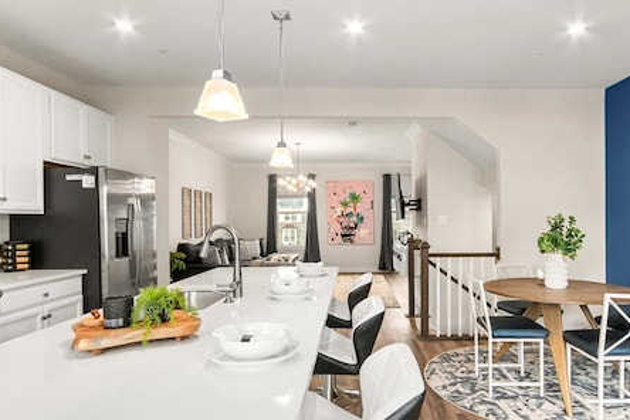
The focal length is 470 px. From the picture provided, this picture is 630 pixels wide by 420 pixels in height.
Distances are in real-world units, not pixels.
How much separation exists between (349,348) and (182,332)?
42.6 inches

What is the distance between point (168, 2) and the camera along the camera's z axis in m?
3.09

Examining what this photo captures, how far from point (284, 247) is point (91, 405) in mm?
10547

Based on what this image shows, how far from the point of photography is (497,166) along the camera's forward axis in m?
4.95

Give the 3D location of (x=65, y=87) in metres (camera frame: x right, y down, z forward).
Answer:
(-2.38, -1.17, 4.74)

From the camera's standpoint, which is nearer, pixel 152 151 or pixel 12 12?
pixel 12 12

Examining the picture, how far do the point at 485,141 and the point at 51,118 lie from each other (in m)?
4.06

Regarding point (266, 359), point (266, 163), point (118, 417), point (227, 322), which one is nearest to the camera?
point (118, 417)

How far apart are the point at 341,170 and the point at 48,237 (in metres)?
8.27

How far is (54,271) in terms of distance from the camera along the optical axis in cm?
379

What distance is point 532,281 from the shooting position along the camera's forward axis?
12.5 ft

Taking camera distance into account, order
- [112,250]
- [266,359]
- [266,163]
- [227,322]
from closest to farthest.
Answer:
[266,359] → [227,322] → [112,250] → [266,163]

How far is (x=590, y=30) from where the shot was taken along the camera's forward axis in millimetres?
3330

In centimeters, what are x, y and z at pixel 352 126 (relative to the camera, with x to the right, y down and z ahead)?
(59, -126, 715)

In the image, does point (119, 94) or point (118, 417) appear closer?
point (118, 417)

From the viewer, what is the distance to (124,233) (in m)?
4.16

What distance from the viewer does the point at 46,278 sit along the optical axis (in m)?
3.45

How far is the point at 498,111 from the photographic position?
15.9ft

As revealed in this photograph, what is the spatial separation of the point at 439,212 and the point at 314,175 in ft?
18.5

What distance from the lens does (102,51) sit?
13.1ft

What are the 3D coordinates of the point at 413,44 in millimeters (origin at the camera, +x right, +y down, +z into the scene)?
(783, -1296, 3672)

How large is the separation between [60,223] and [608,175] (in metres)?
5.19

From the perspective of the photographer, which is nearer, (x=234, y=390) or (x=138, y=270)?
(x=234, y=390)
